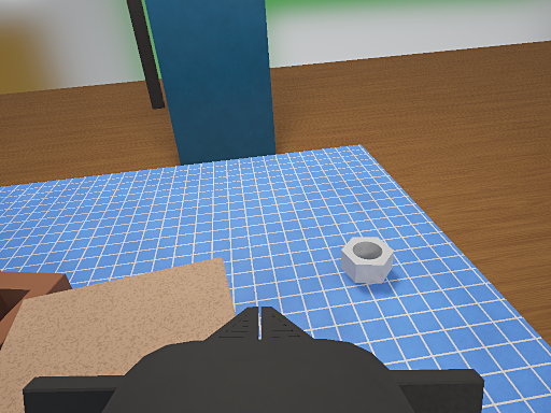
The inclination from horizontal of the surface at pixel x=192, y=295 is 0 deg.
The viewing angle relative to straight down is 59 deg.
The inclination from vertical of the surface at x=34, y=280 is 90 deg.
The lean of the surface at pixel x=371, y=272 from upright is 0 deg.
